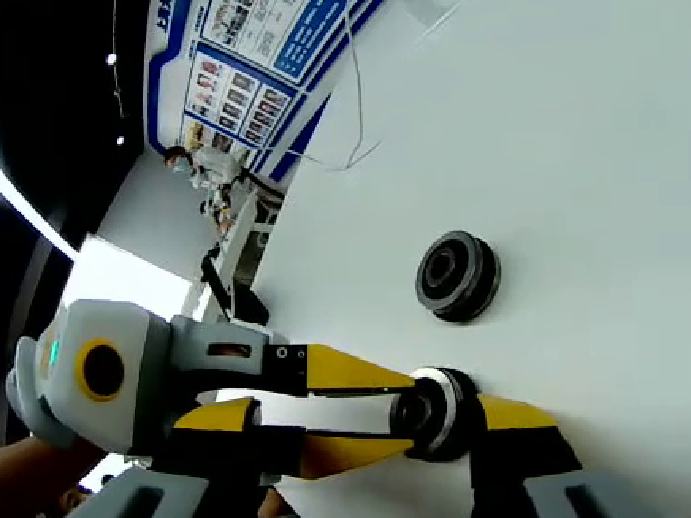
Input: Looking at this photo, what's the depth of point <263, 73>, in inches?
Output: 99.7 in
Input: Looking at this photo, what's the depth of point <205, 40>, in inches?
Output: 88.4 in
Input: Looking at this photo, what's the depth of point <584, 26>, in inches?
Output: 5.3 in
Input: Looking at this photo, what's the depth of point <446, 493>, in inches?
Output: 4.6 in
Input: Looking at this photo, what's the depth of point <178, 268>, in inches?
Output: 150.0 in
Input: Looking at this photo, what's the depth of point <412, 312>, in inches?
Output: 7.7 in
